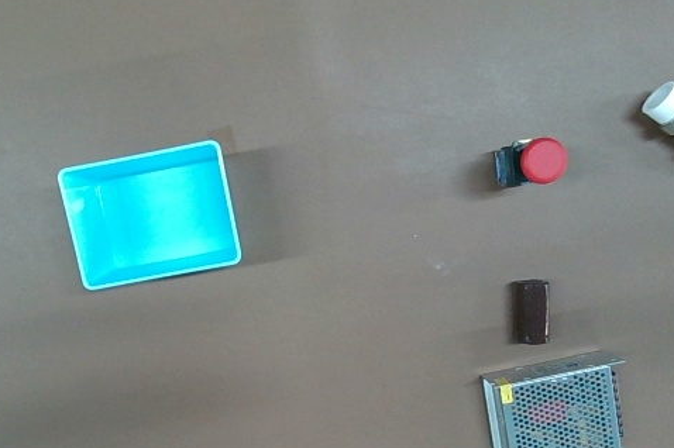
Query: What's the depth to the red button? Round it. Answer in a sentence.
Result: Its depth is about 18 in.
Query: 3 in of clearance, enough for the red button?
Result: Yes.
